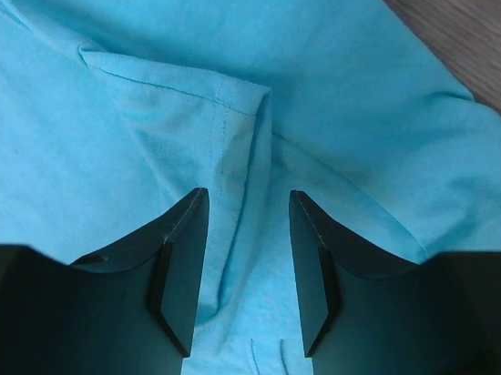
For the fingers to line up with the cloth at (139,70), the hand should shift 4.4 centimetres left.
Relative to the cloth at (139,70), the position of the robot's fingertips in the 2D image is lower.
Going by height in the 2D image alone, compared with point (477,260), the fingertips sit higher.
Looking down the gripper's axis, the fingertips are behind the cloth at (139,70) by 3.8 centimetres.
